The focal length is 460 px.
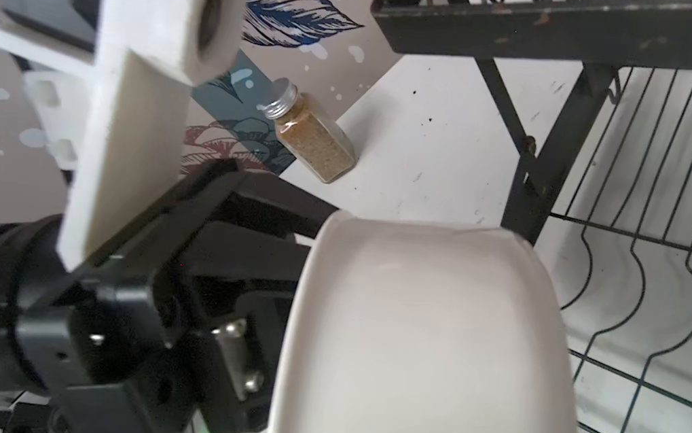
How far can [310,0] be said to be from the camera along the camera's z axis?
1.999ft

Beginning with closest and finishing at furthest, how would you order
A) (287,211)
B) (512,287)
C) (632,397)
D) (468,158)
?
(512,287)
(287,211)
(632,397)
(468,158)

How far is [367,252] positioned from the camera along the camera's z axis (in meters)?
0.092

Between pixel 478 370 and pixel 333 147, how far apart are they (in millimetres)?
471

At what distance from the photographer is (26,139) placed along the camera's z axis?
23.48 inches

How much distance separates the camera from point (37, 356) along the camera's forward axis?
12.5 cm

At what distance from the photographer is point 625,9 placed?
104 mm

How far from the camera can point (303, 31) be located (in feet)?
2.051

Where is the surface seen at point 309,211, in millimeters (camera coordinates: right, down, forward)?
(-11, -2, 167)

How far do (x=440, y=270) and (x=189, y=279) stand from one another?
2.95 inches

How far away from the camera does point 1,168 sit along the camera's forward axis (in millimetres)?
604

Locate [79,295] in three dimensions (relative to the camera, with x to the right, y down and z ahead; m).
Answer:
(-0.067, 0.019, 0.132)

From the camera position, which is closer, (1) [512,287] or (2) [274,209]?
(1) [512,287]

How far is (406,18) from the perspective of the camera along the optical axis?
16.0 cm

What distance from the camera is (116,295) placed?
0.419 feet

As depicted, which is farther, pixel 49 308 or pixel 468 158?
pixel 468 158

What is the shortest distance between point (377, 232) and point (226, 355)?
0.072 metres

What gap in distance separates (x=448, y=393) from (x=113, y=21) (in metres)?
0.107

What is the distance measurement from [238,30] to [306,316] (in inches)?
3.35

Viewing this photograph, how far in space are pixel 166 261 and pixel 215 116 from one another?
1.785 feet

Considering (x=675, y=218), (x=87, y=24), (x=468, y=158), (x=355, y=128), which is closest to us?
(x=87, y=24)

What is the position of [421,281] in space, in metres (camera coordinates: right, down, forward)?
(0.015, 0.012, 0.086)
